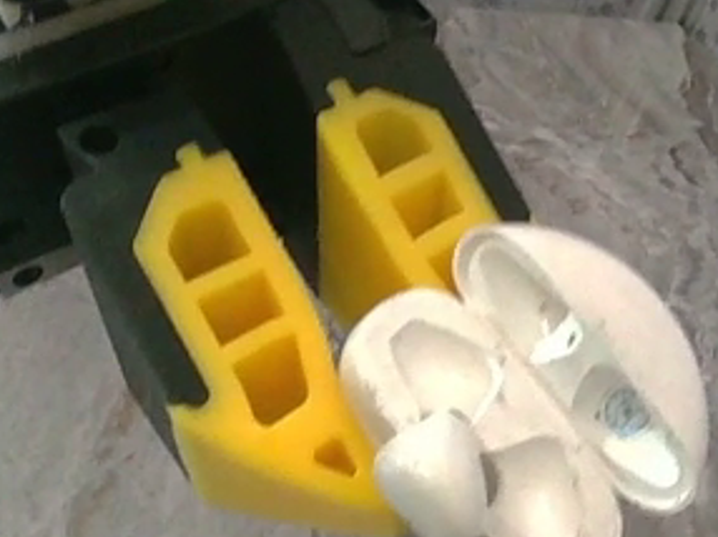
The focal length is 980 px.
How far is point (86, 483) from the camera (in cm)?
38.3
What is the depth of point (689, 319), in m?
0.57
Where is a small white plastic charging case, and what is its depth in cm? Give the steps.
Location: (535, 402)
Edges: (401, 512), (661, 303)
Size in pixels = √((661 − 401)² + (512 − 303)²) = 334 px
Real size ≈ 4.5 cm
Depth = focal length × real size ÷ size in pixels = 980 × 4.5 ÷ 334 = 13.2 cm
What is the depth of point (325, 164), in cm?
16.4
